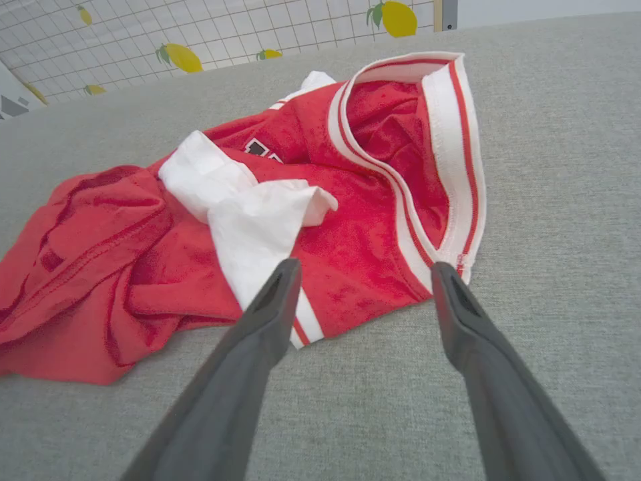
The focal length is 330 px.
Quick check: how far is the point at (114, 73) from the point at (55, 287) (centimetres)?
About 105.2 cm
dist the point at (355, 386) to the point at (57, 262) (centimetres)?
About 18.4 cm
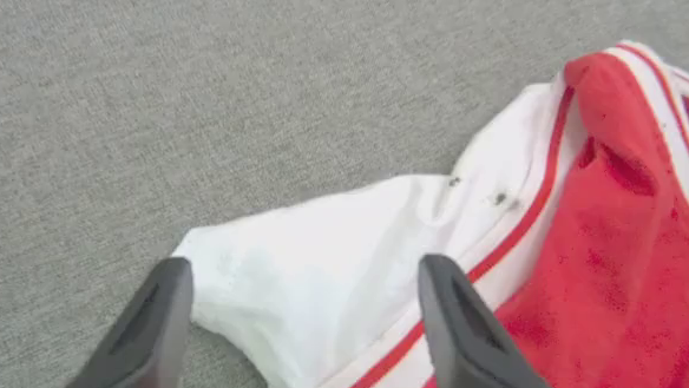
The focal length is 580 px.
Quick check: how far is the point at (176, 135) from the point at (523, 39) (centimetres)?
About 13.2 cm
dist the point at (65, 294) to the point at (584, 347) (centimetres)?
About 14.3 cm
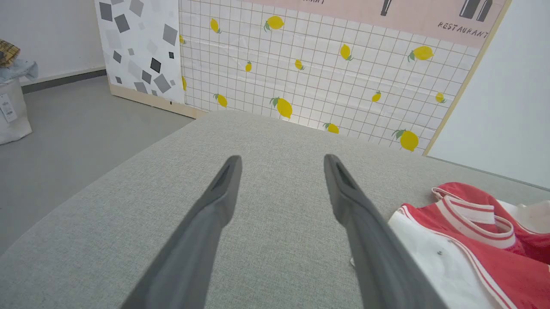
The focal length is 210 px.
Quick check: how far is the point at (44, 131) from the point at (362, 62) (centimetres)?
About 145.8 cm
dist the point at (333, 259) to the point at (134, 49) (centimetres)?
About 134.3 cm
